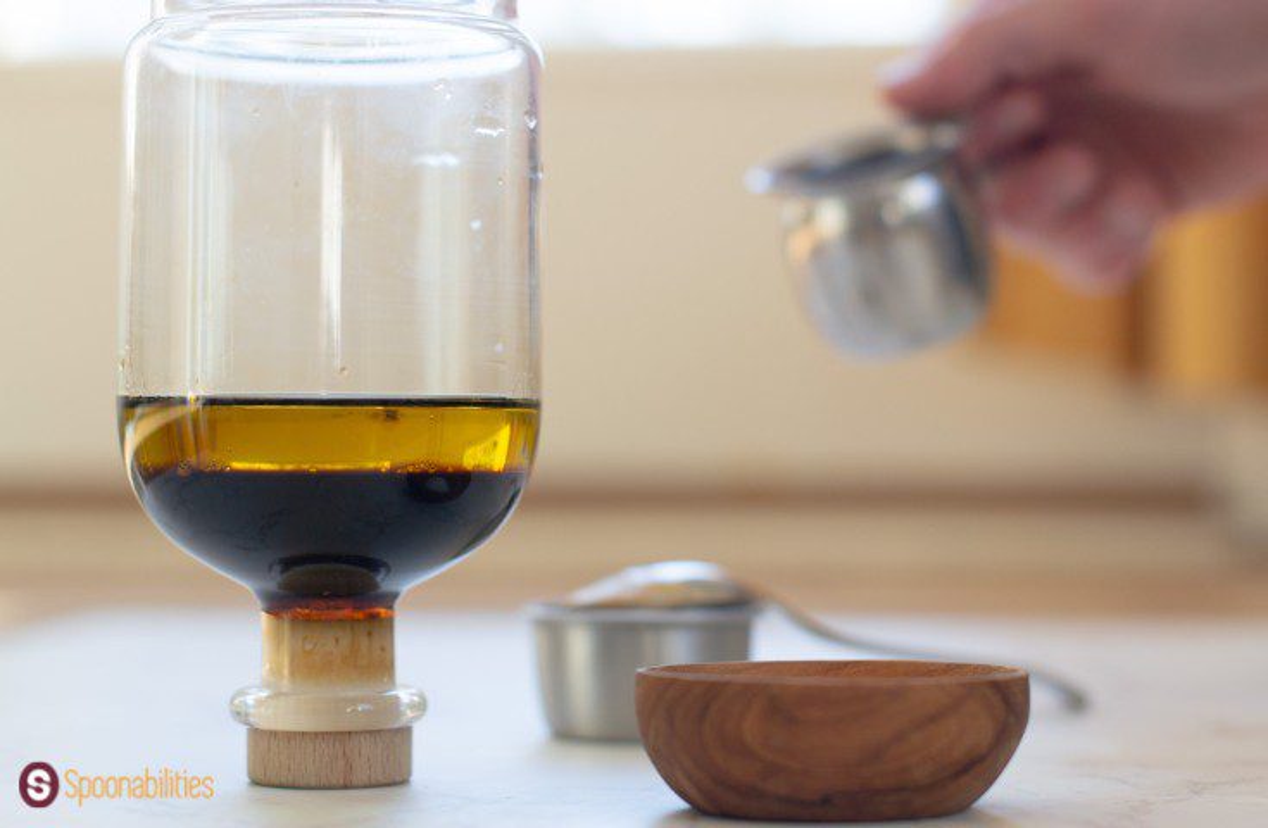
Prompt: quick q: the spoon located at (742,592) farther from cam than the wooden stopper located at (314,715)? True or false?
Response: true

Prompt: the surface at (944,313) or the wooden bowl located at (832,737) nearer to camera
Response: the wooden bowl located at (832,737)

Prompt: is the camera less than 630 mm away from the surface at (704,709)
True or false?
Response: true

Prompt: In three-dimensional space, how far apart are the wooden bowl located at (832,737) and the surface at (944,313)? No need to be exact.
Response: approx. 426 mm

